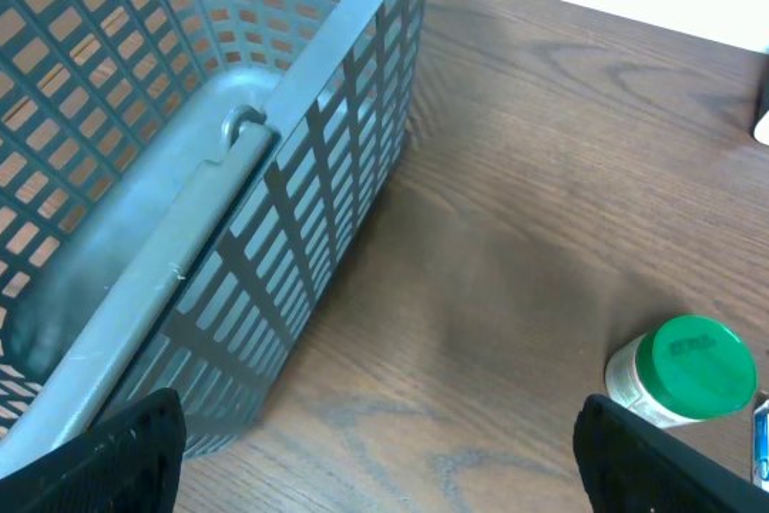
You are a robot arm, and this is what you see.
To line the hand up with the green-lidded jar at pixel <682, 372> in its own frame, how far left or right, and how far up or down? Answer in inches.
right 7.7in and down 4.9in
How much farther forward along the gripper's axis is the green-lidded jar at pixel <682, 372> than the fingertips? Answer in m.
approximately 0.164m
